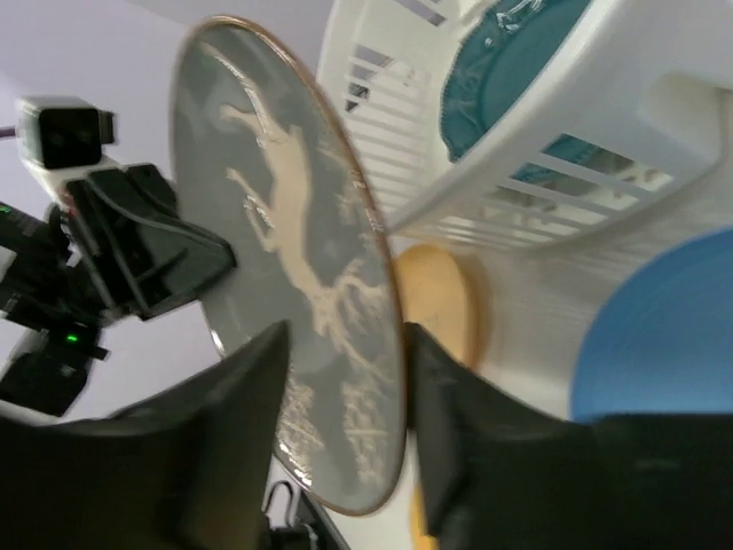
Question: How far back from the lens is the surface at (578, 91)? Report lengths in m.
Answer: I'd estimate 0.176 meters.

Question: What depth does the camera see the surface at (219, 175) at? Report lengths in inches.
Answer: I'd estimate 9.2 inches.

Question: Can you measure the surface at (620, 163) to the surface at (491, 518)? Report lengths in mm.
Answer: It comes to 249 millimeters.

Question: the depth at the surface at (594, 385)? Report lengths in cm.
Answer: Around 28.8 centimeters.

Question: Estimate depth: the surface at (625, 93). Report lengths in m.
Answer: Around 0.189 meters.

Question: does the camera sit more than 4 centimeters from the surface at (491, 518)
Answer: yes

